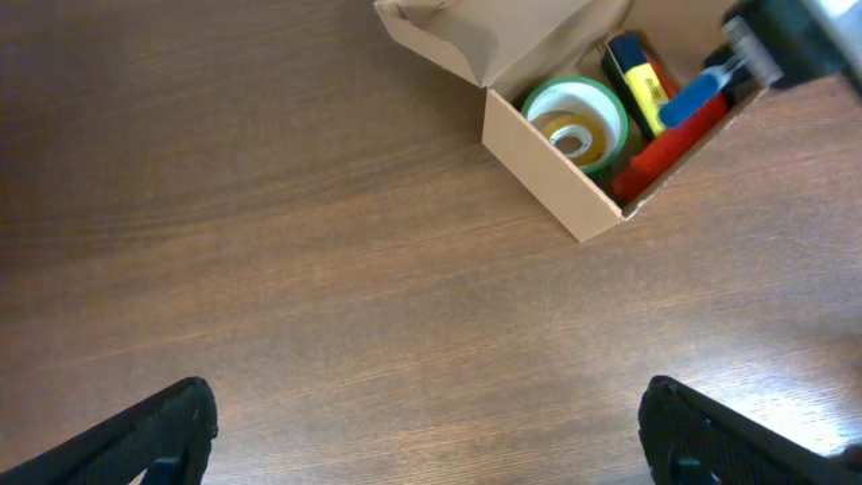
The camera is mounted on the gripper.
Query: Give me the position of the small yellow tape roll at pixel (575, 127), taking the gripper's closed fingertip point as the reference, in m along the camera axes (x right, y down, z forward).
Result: (0.132, -0.140, 0.306)
